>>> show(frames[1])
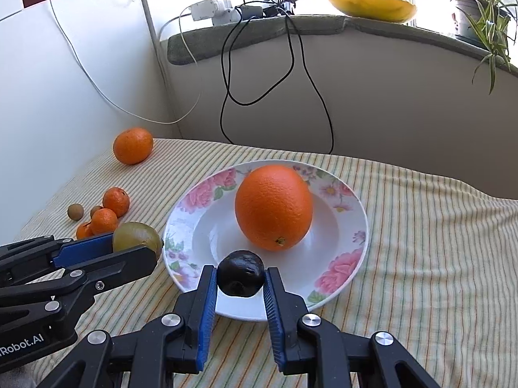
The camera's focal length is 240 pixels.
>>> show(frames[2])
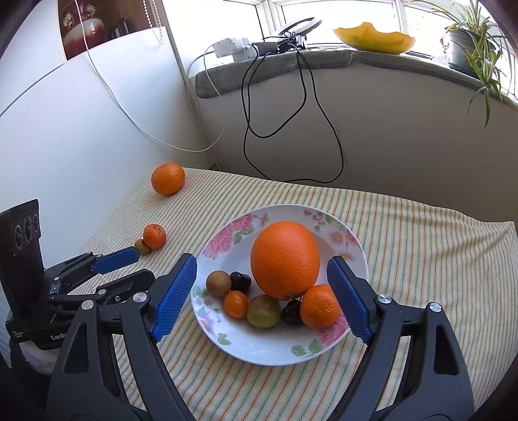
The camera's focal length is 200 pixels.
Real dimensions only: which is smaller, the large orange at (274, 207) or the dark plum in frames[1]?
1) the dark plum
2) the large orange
1)
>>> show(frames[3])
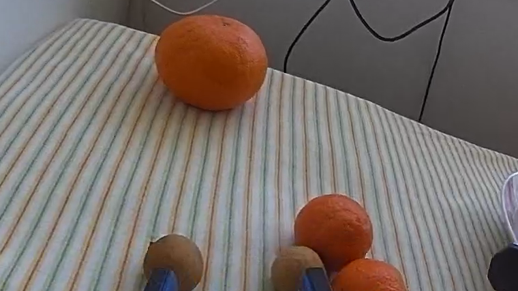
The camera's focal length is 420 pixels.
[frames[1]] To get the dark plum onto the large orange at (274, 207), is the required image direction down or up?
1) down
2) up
2)
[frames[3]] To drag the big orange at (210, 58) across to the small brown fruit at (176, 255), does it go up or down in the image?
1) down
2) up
1)
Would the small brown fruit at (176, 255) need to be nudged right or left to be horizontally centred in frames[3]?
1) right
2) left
1)
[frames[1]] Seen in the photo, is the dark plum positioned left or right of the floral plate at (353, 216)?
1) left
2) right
1)
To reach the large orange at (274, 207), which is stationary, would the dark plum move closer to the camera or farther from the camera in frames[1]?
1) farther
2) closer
1)
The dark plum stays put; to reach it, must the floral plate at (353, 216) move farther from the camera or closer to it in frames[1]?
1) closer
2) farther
1)
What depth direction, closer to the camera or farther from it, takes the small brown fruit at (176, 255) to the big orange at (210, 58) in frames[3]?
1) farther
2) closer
1)
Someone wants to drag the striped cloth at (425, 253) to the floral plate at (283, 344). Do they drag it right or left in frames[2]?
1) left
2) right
1)
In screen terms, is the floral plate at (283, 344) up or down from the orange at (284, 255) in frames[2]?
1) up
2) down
2)
